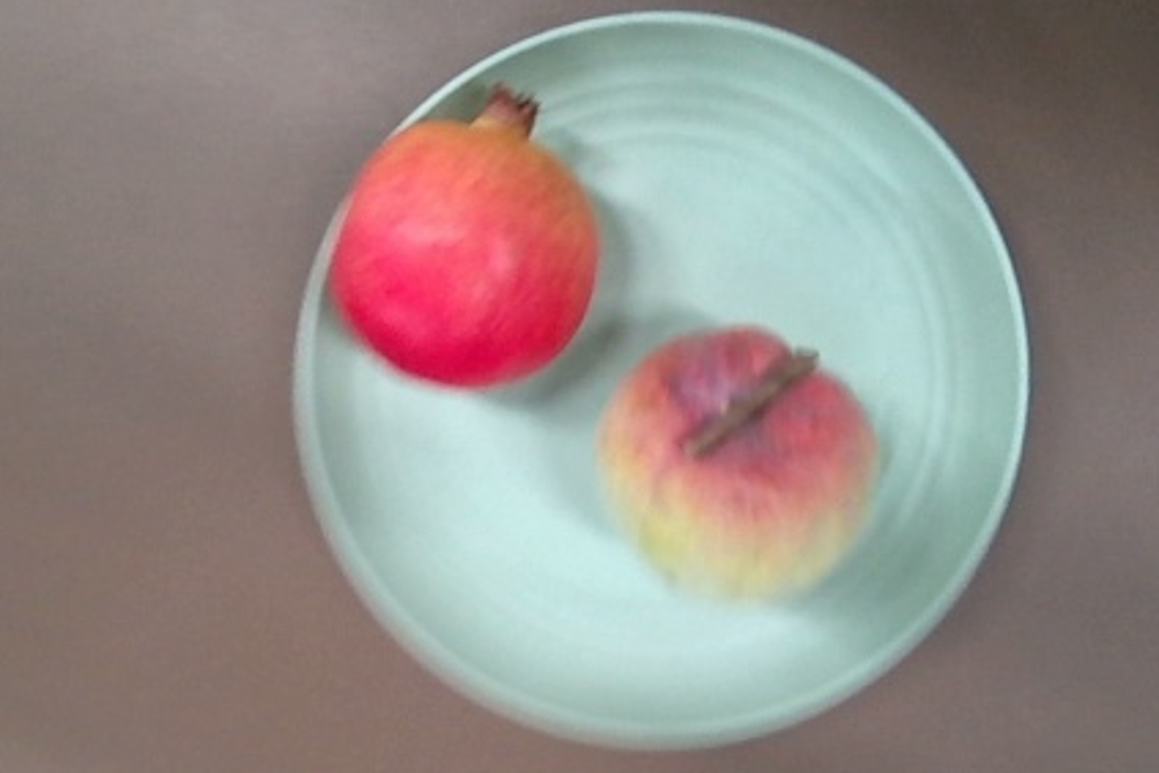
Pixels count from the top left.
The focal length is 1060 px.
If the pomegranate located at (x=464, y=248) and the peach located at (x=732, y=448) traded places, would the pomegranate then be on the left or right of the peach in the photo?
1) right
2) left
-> 1
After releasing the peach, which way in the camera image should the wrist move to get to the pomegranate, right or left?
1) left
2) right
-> 1
